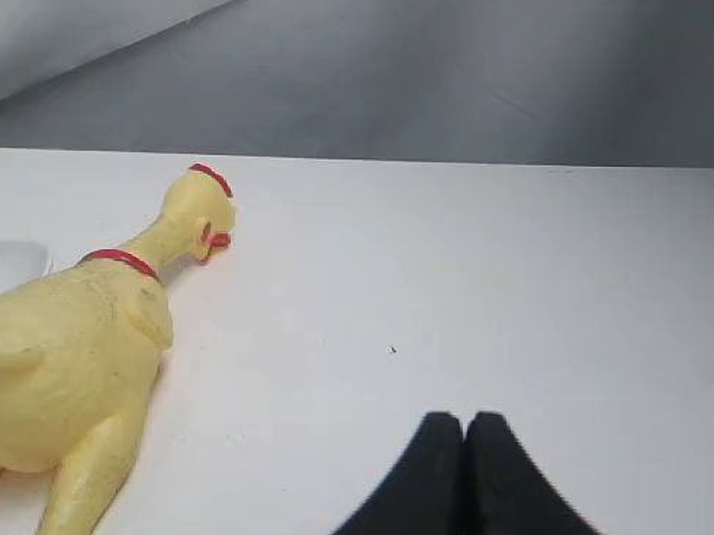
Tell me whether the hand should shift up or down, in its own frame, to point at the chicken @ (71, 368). down
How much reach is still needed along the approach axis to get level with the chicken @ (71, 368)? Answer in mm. 187
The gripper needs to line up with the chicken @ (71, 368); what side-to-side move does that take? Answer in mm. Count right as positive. -167
